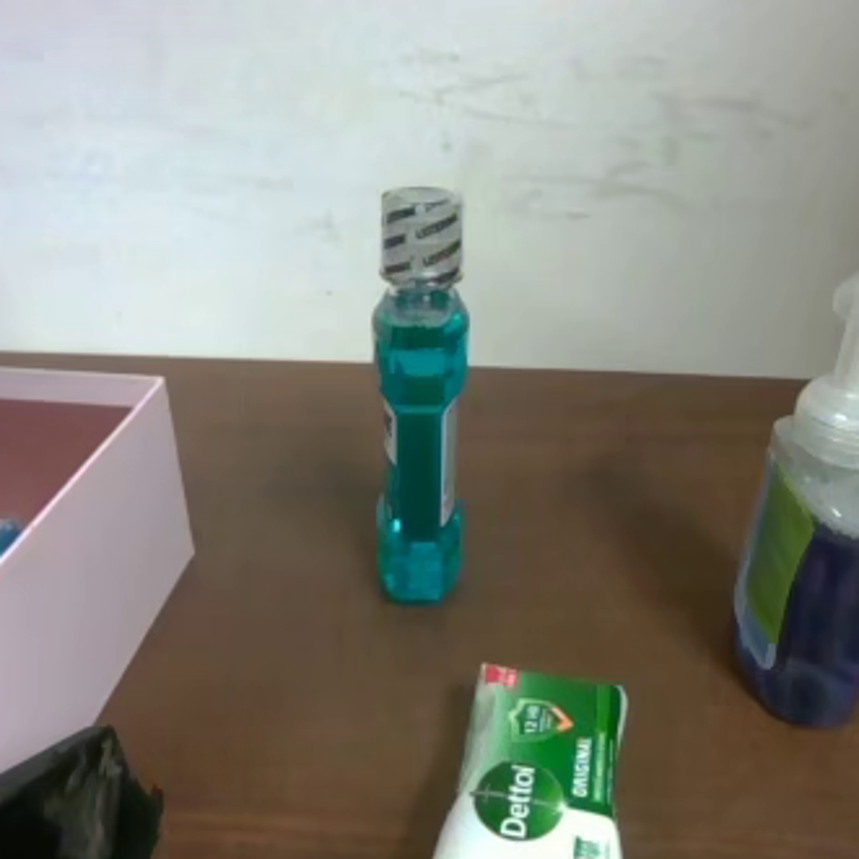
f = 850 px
<question>Which horizontal direction in the camera image points from the bottle at (839, 509) toward the green soap pack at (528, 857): left or right? Return JSON.</question>
<answer>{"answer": "left"}</answer>
<question>If a horizontal line sweeps up the photo from its bottom edge, which would it touch first, the green soap pack or the bottle at (839, 509)? Return JSON.</question>
<answer>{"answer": "the green soap pack"}</answer>
<question>If I stand where the camera is, which way do I move my hand to go from the green soap pack to the bottle at (839, 509), left or right? Return JSON.</question>
<answer>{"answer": "right"}</answer>
